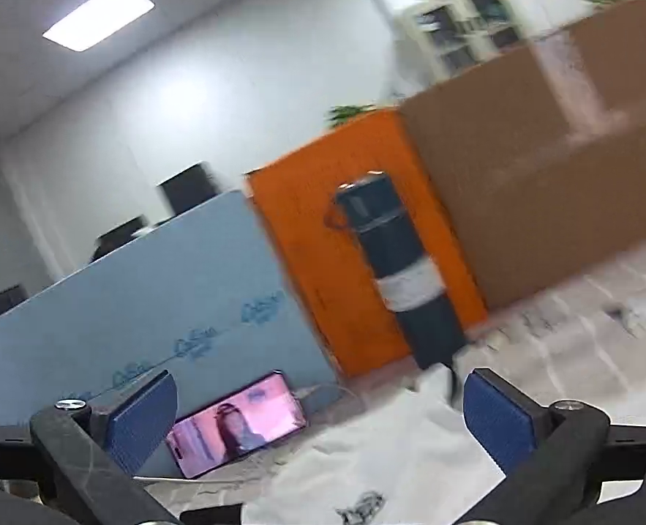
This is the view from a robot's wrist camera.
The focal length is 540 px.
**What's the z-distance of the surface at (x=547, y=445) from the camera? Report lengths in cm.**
7.5 cm

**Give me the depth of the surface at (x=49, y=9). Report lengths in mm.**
2708 mm

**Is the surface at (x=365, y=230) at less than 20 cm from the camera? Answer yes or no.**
No

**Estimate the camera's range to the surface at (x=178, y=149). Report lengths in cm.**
413.3 cm

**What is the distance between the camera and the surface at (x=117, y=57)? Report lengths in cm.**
395.5 cm

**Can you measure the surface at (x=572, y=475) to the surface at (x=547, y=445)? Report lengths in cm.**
0.8 cm

